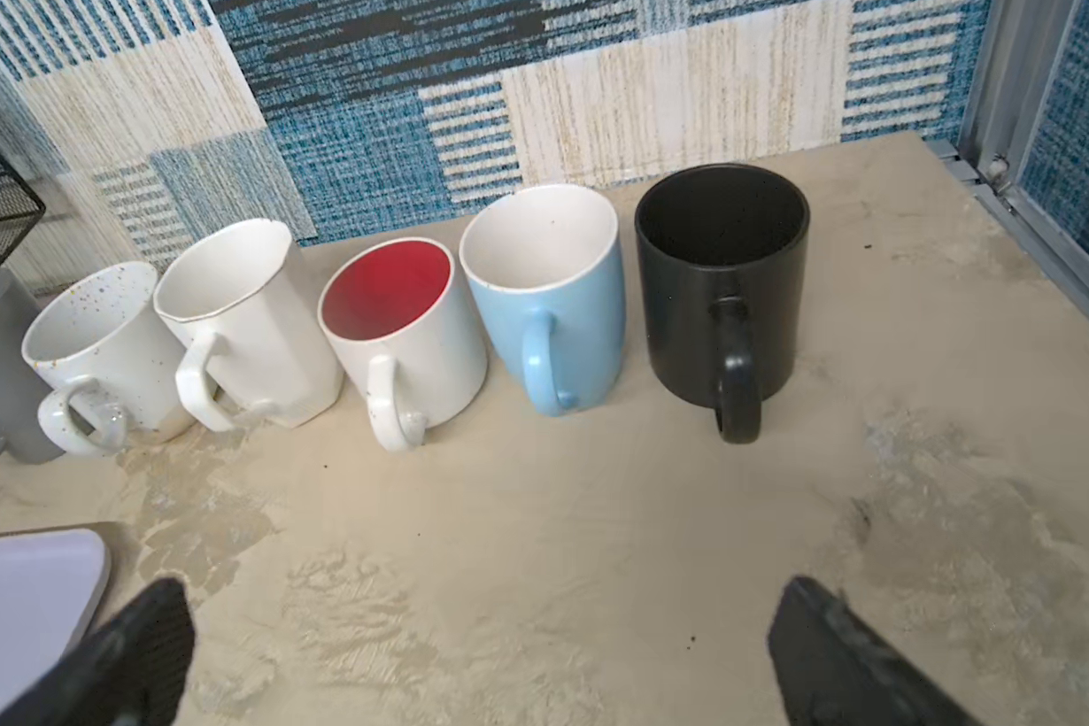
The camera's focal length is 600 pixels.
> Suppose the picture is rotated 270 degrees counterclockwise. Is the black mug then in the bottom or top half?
Bottom
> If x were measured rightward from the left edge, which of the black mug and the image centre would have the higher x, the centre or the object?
The object
